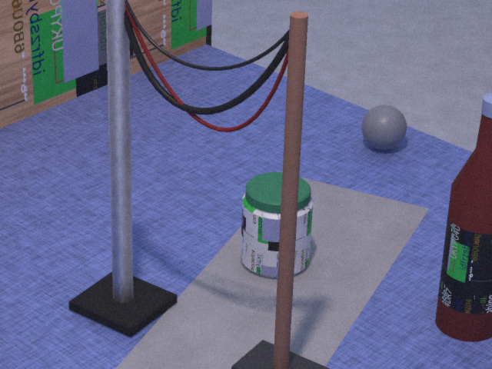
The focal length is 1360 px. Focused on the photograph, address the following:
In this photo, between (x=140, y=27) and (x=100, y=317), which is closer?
(x=140, y=27)

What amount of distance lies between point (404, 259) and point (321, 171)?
247 mm

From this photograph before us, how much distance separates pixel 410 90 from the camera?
419.6cm

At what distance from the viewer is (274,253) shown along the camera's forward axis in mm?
1684

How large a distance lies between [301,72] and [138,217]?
0.550m

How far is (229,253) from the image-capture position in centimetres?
175.6

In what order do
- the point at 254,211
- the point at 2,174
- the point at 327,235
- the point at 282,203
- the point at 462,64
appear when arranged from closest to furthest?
the point at 282,203 < the point at 254,211 < the point at 327,235 < the point at 2,174 < the point at 462,64

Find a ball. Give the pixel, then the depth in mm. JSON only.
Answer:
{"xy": [383, 127], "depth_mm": 1973}

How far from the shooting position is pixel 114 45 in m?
1.460

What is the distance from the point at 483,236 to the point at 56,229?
0.582 m

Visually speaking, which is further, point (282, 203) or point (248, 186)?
point (248, 186)

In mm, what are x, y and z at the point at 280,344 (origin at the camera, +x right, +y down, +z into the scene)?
(39, 177, 1502)

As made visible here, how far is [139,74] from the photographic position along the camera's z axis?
87.34 inches

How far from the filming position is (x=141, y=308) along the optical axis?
5.305ft

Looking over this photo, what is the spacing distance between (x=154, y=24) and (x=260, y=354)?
825mm

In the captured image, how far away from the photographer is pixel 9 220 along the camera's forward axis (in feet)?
5.944

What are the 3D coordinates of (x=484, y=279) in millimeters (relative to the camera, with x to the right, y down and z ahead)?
(274, 109, 1560)

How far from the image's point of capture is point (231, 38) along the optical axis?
14.778 feet
